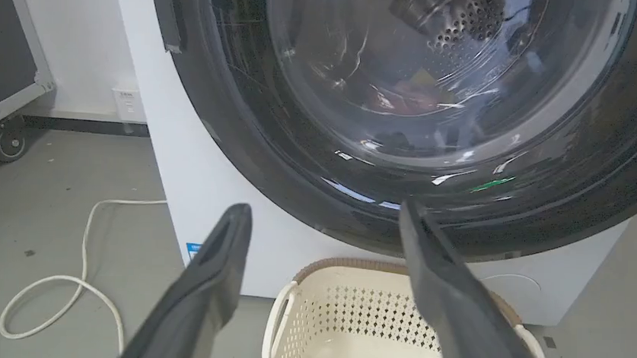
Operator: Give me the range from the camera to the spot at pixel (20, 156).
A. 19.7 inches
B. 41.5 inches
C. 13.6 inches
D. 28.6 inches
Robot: B
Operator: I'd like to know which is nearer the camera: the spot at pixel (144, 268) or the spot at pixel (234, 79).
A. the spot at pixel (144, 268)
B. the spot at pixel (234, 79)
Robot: B
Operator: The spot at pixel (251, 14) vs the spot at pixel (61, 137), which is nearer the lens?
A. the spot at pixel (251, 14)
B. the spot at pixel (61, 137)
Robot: A
